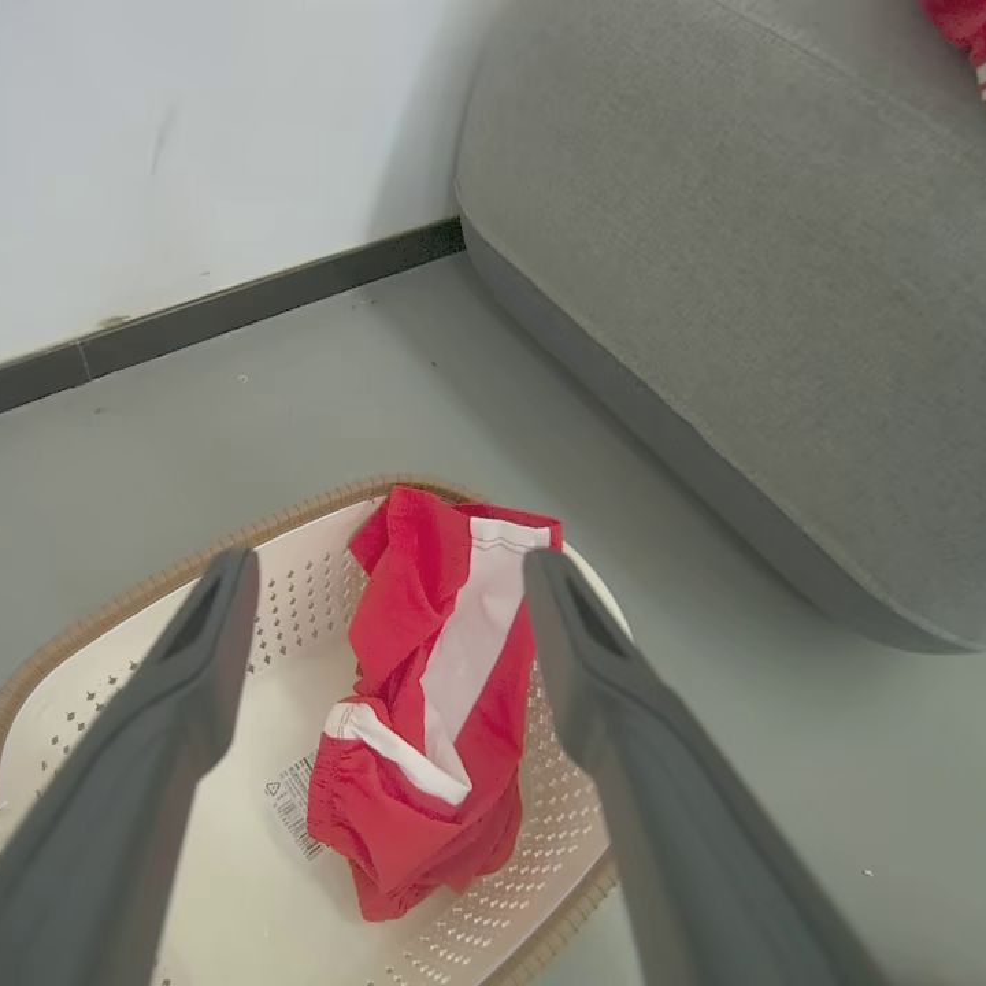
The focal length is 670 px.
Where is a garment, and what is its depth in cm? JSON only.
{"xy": [415, 803], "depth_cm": 33.5}
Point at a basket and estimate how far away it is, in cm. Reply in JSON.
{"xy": [263, 926], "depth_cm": 37.7}
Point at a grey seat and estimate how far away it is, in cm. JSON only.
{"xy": [927, 330], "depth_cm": 35.5}
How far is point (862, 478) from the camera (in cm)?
41.8
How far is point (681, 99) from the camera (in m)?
0.417
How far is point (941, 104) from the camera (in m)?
0.333
